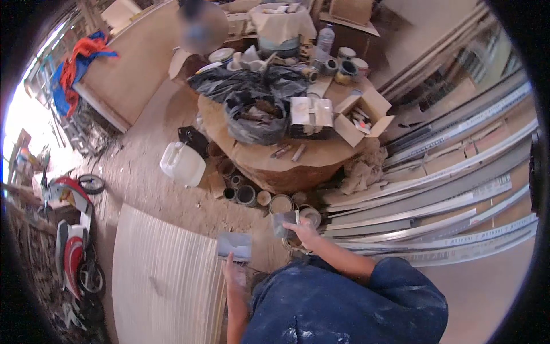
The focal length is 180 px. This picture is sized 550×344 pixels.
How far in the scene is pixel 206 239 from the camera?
0.663m

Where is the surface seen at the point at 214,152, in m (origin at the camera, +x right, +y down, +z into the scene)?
(-0.559, -0.189, 1.547)

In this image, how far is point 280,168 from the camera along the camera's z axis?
0.818 m

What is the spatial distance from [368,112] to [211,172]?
1353 mm

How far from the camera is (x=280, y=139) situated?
81.3cm

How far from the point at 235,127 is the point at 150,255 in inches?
29.62

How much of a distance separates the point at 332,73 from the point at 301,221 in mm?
856

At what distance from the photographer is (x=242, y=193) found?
1.398 meters

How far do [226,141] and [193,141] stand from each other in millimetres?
842

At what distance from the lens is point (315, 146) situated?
0.820m

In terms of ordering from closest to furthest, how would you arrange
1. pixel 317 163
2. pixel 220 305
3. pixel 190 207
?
pixel 220 305
pixel 317 163
pixel 190 207

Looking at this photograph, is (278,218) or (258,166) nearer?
(278,218)

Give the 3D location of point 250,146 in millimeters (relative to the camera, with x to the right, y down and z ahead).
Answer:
(-113, -121, 810)

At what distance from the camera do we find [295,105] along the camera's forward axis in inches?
28.50

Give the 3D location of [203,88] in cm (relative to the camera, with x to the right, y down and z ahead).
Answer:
(-36.4, -42.8, 76.5)

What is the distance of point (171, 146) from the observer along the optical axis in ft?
4.197

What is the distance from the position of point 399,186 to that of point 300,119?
0.632 m

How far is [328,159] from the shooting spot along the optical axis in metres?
0.835

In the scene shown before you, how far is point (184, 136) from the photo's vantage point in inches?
60.09

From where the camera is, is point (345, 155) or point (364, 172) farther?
point (364, 172)

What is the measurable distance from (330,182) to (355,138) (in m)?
0.511

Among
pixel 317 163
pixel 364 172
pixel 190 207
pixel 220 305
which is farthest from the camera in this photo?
pixel 190 207
